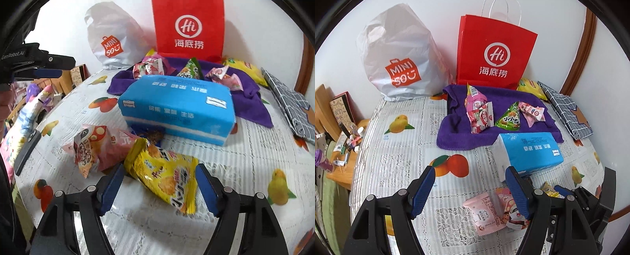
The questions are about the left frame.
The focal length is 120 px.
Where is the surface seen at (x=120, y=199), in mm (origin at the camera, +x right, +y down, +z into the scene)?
(-44, 74, 116)

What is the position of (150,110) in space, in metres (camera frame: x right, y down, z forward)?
(-0.012, -0.029, 0.150)

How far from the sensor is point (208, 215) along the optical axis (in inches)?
3.84

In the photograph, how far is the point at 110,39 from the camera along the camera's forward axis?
313mm

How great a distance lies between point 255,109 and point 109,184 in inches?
9.66

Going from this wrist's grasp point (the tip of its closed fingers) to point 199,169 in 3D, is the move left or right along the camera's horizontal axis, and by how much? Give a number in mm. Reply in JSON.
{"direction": "right", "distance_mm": 34}

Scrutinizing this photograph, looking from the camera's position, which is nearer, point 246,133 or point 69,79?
point 246,133

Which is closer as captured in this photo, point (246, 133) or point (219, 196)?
point (219, 196)

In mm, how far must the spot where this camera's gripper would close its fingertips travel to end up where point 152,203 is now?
42

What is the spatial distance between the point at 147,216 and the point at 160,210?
0.014 metres

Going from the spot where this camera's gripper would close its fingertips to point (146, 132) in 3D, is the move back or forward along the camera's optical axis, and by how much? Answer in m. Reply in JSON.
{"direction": "forward", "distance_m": 0.043}

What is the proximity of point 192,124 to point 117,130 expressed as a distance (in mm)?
90

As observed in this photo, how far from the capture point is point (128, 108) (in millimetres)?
159

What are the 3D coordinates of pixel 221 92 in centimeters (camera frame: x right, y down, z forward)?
(8.6, -5.7, 14.5)

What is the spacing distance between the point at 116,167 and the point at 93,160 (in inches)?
1.14

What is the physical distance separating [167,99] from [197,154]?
81 mm

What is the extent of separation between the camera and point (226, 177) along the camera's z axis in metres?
0.127

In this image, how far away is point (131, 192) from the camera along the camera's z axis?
123 millimetres

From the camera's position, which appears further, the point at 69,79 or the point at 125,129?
the point at 69,79

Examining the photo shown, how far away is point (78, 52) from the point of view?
0.550 m

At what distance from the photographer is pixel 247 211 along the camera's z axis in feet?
0.172

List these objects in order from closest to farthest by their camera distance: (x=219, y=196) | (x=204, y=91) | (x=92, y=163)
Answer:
1. (x=219, y=196)
2. (x=92, y=163)
3. (x=204, y=91)

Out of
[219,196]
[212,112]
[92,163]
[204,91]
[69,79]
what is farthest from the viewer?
[69,79]

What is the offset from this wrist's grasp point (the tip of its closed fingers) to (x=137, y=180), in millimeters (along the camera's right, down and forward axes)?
(-27, 19, 4)

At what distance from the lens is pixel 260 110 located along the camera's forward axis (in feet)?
0.547

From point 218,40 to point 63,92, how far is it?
1133 millimetres

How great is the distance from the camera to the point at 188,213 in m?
0.101
